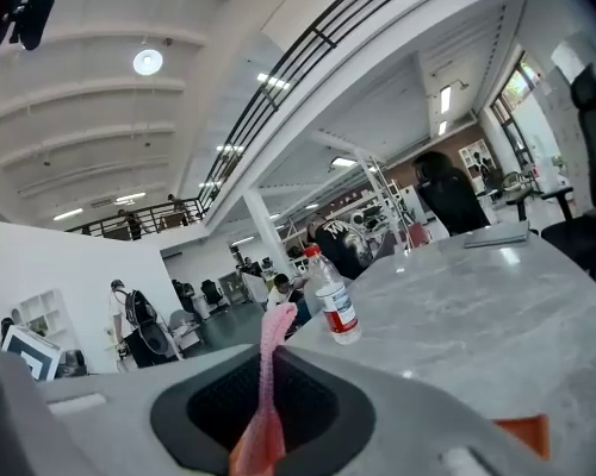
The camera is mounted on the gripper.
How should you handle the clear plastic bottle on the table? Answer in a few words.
Grip gently, keep it upright

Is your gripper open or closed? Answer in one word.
Closed

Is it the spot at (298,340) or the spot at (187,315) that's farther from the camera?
The spot at (187,315)

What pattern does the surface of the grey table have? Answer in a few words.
Marble-like veining

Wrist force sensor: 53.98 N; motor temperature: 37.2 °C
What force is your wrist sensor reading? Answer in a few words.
53.98 N

